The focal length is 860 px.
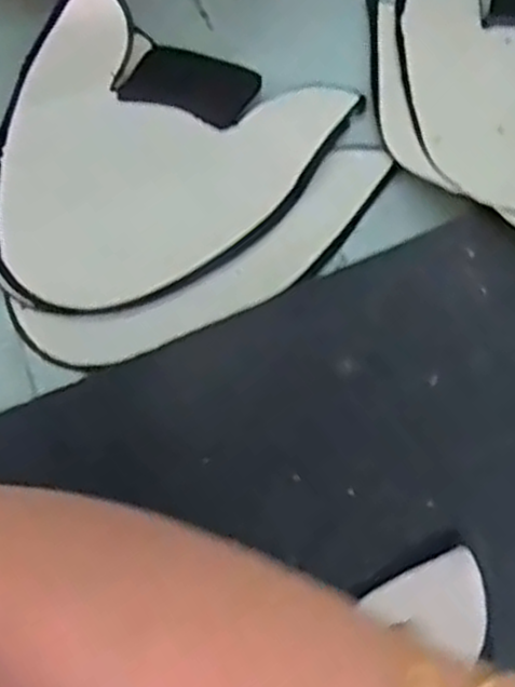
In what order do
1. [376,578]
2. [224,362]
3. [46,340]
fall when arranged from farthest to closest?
[46,340] > [224,362] > [376,578]

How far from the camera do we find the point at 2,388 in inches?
18.54

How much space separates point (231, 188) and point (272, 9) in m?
0.16

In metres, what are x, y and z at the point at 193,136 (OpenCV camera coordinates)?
(-0.038, -0.123, 0.503)

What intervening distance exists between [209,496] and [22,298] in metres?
0.16

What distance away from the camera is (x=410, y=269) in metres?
0.44

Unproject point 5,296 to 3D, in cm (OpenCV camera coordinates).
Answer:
(-13.6, -2.7, 48.2)

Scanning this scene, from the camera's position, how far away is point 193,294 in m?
0.47

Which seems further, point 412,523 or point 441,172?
point 441,172

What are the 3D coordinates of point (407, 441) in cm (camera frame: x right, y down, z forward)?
(7.1, 4.5, 40.9)

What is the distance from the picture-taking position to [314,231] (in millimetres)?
484

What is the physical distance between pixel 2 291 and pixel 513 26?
14.16 inches

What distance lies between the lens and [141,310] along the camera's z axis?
47.0 cm

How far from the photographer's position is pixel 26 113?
523 millimetres

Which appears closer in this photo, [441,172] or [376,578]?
[376,578]

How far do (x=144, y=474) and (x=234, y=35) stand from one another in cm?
30.9

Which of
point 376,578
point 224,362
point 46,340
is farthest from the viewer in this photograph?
point 46,340

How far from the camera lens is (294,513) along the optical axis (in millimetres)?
401

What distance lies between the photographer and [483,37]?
533 millimetres

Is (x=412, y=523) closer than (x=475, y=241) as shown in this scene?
Yes

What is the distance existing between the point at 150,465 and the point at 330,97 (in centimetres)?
24.9

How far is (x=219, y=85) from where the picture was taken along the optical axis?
0.52 m

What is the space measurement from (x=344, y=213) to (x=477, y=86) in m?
0.13
